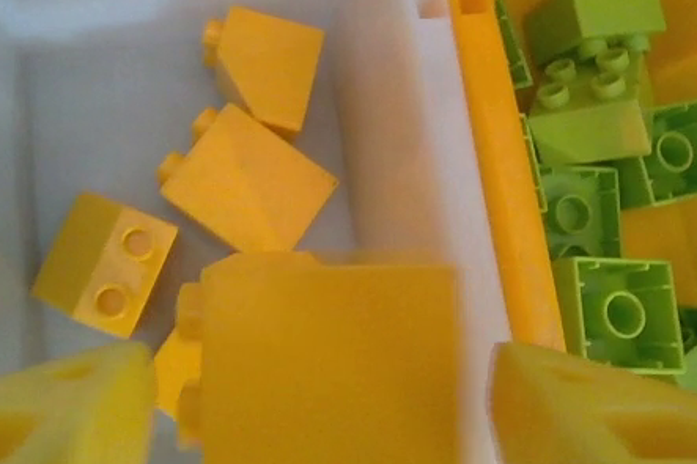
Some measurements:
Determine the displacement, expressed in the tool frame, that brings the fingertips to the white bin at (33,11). left 7.8 cm, up 3.3 cm and forward 9.6 cm
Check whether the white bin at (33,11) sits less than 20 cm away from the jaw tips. yes
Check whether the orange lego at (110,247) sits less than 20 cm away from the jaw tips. yes
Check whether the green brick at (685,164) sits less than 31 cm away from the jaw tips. yes
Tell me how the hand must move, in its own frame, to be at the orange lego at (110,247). left 5.5 cm, down 2.2 cm and forward 6.4 cm
